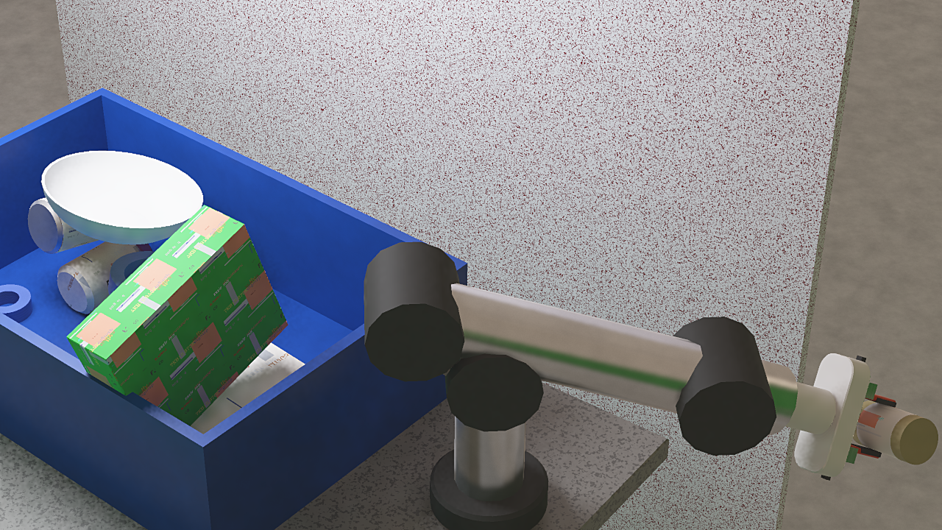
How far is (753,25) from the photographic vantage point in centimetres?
206.8

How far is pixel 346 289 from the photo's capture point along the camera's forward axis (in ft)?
6.981

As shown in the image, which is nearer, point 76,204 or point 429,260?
point 429,260

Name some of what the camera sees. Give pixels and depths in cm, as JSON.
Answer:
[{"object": "box", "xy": [184, 319], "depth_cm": 181.9}, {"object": "bottle", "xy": [896, 433], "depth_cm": 183.2}]

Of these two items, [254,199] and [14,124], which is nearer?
[254,199]

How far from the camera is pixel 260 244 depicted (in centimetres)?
219.9

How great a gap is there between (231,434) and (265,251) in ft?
1.565

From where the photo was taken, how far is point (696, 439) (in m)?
1.764

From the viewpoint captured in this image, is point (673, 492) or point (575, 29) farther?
point (673, 492)

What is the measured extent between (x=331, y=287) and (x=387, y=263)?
0.392 metres

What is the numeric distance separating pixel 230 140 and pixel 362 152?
0.876 ft

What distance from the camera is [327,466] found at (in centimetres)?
191.7

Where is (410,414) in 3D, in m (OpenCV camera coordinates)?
(-0.068, 0.167, 2.010)

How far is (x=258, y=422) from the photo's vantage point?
178.7 cm

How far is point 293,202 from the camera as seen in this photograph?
2.118m

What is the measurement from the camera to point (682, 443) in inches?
96.81

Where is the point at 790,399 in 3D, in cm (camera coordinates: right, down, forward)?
(31.7, 13.3, 179.0)

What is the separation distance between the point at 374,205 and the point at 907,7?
269.0 cm
